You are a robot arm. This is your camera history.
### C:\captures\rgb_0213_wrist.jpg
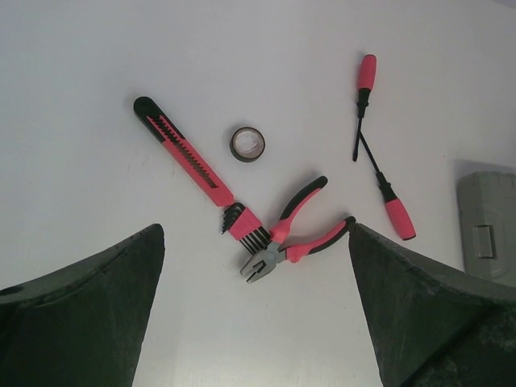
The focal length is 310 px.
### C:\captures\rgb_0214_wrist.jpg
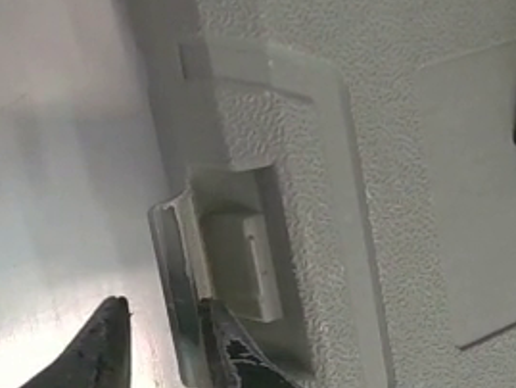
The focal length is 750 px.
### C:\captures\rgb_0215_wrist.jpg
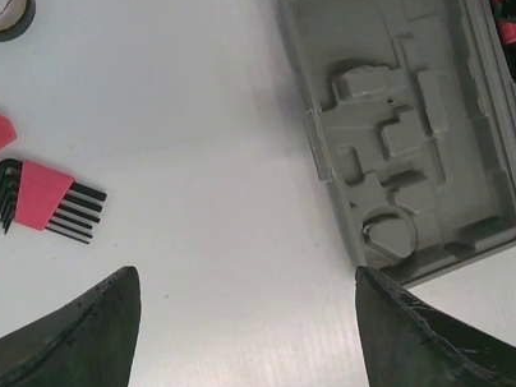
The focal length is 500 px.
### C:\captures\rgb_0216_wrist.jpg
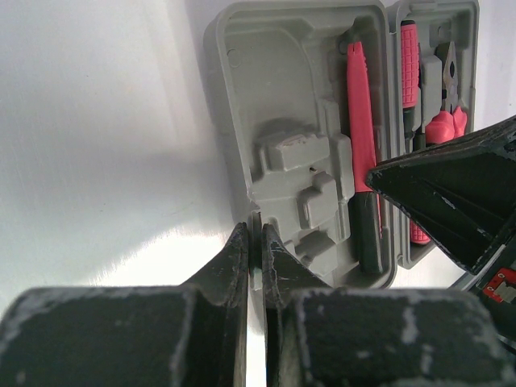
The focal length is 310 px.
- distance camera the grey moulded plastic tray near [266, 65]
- 16.5 cm.
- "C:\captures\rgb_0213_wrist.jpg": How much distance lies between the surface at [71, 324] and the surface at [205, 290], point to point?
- 27.9 cm.
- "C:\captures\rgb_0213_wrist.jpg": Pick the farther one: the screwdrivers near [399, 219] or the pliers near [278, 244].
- The screwdrivers.
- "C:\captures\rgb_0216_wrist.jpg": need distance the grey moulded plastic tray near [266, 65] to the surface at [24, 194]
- 12.5 cm.
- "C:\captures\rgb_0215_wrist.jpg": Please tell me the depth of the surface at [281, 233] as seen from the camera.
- 31.2 cm.
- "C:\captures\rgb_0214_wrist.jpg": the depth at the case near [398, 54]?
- 16.9 cm.
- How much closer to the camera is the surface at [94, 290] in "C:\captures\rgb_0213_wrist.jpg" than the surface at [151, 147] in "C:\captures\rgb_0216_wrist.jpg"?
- 5.6 cm.
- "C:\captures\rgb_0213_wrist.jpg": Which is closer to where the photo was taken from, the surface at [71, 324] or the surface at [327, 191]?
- The surface at [71, 324].
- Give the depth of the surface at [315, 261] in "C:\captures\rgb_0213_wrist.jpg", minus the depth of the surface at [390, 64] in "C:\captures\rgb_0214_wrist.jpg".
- 21.7 cm.
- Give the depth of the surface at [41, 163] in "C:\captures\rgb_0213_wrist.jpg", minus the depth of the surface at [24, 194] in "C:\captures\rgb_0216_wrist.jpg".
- 20.9 cm.
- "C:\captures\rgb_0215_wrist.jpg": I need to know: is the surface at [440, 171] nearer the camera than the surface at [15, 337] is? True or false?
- False.
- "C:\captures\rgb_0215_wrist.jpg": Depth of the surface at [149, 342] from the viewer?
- 29.2 cm.
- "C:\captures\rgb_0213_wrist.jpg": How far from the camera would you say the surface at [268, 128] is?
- 40.4 cm.
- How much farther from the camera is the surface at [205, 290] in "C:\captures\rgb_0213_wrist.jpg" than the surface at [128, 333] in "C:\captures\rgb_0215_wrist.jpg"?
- 21.1 cm.
